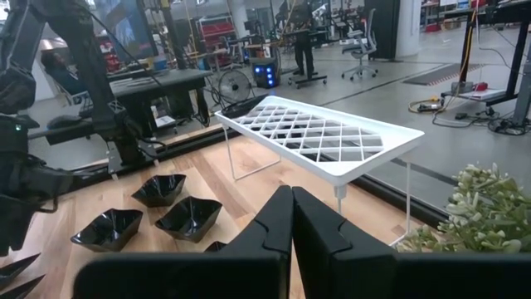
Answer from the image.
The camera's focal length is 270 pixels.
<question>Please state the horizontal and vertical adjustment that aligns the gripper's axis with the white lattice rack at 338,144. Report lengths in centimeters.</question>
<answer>right 8.1 cm; down 5.8 cm</answer>
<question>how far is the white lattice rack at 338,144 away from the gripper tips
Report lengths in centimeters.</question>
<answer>24.9 cm</answer>
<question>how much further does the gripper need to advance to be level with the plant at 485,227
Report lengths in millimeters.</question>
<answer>17 mm</answer>
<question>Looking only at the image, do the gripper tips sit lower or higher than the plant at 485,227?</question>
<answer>higher</answer>
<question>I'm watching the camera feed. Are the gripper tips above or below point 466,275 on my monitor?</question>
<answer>above</answer>
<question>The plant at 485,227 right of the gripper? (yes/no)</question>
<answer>yes</answer>
